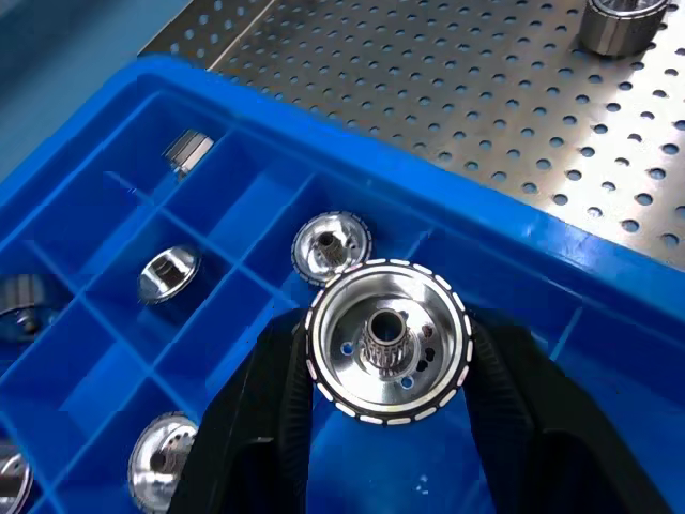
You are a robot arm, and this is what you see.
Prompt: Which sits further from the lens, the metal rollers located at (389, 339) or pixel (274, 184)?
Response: pixel (274, 184)

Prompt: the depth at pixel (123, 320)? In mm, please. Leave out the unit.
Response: 191

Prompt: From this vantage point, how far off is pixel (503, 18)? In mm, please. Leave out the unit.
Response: 269

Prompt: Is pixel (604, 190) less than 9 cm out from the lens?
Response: no

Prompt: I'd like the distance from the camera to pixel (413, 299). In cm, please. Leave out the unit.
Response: 9.5

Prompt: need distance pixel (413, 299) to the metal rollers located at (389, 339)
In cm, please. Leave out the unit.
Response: 1.1

